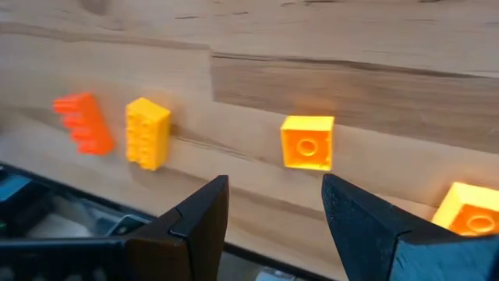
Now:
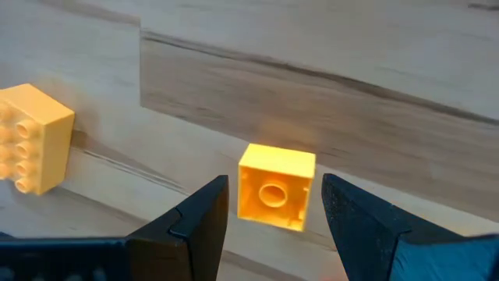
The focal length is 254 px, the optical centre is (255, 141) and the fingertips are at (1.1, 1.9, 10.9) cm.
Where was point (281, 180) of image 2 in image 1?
[311, 136]
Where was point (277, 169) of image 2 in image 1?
[305, 127]
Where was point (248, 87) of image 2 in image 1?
[282, 78]
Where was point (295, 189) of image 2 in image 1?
[321, 141]
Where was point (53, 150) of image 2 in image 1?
[160, 138]
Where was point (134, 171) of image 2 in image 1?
[211, 147]
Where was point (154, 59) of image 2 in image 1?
[219, 69]
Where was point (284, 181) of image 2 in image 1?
[313, 136]
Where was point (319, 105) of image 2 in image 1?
[332, 82]
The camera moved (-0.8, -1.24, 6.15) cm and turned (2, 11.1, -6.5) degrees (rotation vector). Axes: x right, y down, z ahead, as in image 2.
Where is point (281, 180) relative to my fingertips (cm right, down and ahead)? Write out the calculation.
In image 1: (311, 136)
Lens distortion: small
With the camera's turn undone = (311, 136) rotated by (-2, -11.1, 6.5) degrees = (261, 148)
Parallax in y = 148 − 180 = -32 px
Pixels from centre = 148 − 141 = 7 px
Depth = (focal length × move down − pixels from centre × move ahead) ÷ parallax = (254 × (-1.24) − 7 × 6.15) ÷ (-32) = (-314.96 − 43.05) ÷ (-32) = -358.01 ÷ (-32) = 11.2 cm
Right of the camera = (x − centre x) × depth ÷ focal length = (281 − 255) × 11.2 ÷ 254 = 1.1 cm
Down from the camera = (y − centre y) × depth ÷ focal length = (180 − 141) × 11.2 ÷ 254 = 1.7 cm
Offset = (right, down, depth) − fingertips = (1.1, 1.7, 11.2) − (1.1, 1.9, 10.9) = (0.0, -0.2, 0.3) cm
Would the fingertips close on that exact spot? yes
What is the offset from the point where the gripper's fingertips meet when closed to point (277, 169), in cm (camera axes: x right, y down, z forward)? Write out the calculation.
In image 1: (305, 127)
Lens distortion: small
With the camera's turn undone = (305, 127) rotated by (-2, -11.1, 6.5) degrees = (256, 139)
Parallax in y = 139 − 169 = -30 px
Pixels from centre = 139 − 141 = -2 px
Depth = (focal length × move down − pixels from centre × move ahead) ÷ parallax = (254 × (-1.24) − (-2) × 6.15) ÷ (-30) = (-314.96 − (-12.3)) ÷ (-30) = -302.66 ÷ (-30) = 10.1 cm
Right of the camera = (x − centre x) × depth ÷ focal length = (277 − 255) × 10.1 ÷ 254 = 0.9 cm
Down from the camera = (y − centre y) × depth ÷ focal length = (169 − 141) × 10.1 ÷ 254 = 1.1 cm
Offset = (right, down, depth) − fingertips = (0.9, 1.1, 10.1) − (1.1, 1.9, 10.9) = (-0.2, -0.8, -0.8) cm
Would the fingertips close on that exact spot? yes
